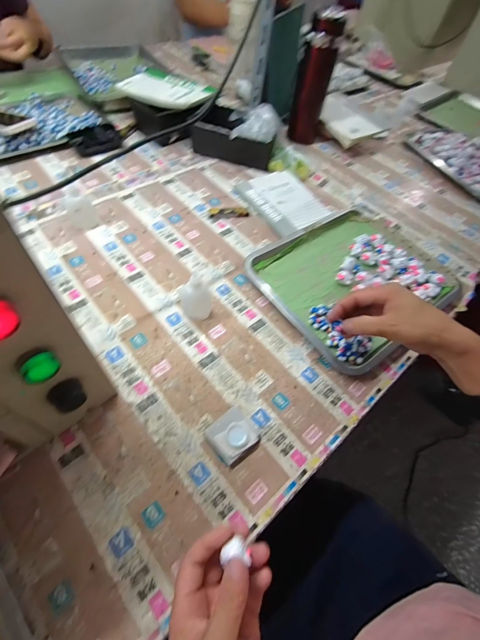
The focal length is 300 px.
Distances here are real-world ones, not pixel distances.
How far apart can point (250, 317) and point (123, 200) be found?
35.3cm

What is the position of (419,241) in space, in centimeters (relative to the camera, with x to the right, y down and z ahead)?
(33.8, -14.7, 57.1)

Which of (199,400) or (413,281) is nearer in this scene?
(199,400)

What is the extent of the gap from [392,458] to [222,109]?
109.2 cm

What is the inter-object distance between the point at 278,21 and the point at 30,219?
22.89 inches

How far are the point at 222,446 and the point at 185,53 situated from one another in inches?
47.30

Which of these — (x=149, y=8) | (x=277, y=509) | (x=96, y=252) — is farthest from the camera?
(x=149, y=8)

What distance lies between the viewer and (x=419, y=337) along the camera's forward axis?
33.2 centimetres

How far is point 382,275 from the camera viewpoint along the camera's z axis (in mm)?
526

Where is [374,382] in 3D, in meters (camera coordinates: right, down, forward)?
(0.190, 0.088, 0.427)

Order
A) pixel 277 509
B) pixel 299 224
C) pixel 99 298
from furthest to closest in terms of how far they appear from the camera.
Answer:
pixel 299 224 > pixel 99 298 > pixel 277 509

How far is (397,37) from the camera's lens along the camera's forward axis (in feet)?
3.46

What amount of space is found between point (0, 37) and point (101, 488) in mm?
979

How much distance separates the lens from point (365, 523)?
446 mm

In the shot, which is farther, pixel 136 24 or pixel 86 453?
pixel 136 24

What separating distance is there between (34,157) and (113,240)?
31.1cm

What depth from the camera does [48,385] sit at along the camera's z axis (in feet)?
0.95

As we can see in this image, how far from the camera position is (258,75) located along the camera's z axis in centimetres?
64.9

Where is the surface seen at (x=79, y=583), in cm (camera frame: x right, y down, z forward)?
(-14.8, 24.4, 28.0)

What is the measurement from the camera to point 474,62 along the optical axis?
94.3 cm

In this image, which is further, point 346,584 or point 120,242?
point 120,242

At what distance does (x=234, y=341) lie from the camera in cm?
44.0

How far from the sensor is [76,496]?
1.044ft
